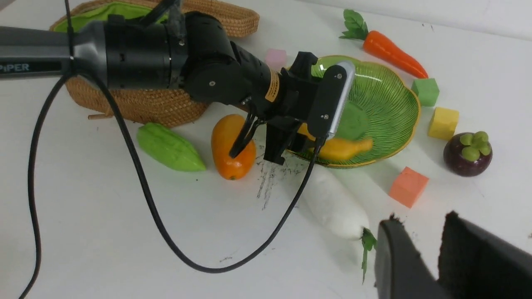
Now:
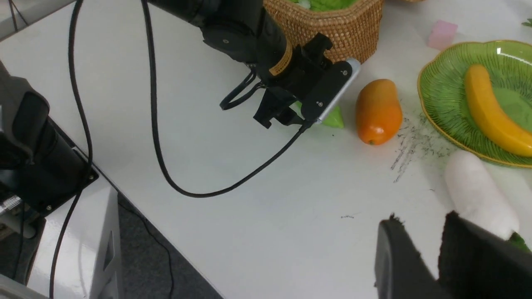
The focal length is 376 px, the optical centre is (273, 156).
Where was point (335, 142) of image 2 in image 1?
[200, 185]
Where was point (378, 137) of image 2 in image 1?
[238, 171]
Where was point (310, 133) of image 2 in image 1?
[173, 183]
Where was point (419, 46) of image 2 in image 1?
hidden
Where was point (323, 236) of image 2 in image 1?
[206, 285]
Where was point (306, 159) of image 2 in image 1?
[174, 211]
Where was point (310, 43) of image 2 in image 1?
moved
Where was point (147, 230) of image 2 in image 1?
out of view
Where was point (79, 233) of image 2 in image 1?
out of view
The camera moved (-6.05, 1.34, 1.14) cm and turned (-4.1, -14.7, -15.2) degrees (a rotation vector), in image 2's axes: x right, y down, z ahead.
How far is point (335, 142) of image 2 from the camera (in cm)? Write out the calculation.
Same point in image 1: (200, 185)
Lens distortion: small
Without the rotation = (200, 185) rotated by (4.1, 14.7, 15.2) degrees = (295, 151)
Shift in x = 295 - 335 = -40 px
Pixels from centre = 295 - 273 = 22 px
Depth = (focal length × move right - pixels from centre × move ahead) / shift = (376 × (-6.05) - 22 × 1.14) / (-40) = (-2274.8 - 25.08) / (-40) = -2299.88 / (-40) = 57.5 cm
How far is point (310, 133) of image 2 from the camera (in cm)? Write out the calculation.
Same point in image 1: (173, 183)
Lens distortion: small
Without the rotation = (173, 183) rotated by (4.1, 14.7, 15.2) degrees = (271, 142)
Shift in x = 271 - 310 = -39 px
Pixels from centre = 271 - 273 = -2 px
Depth = (focal length × move right - pixels from centre × move ahead) / shift = (376 × (-6.05) - (-2) × 1.14) / (-39) = (-2274.8 - (-2.28)) / (-39) = -2272.52 / (-39) = 58.3 cm
